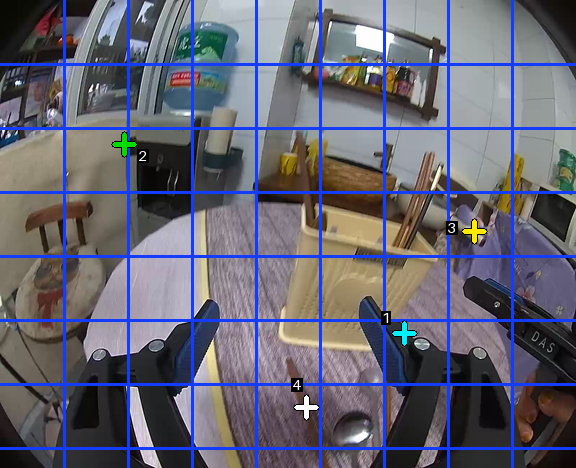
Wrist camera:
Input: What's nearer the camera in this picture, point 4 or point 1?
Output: point 1
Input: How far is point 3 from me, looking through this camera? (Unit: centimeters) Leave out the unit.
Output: 60.4
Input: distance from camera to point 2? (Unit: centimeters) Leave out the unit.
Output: 64.8
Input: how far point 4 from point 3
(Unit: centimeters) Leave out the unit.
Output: 81.9
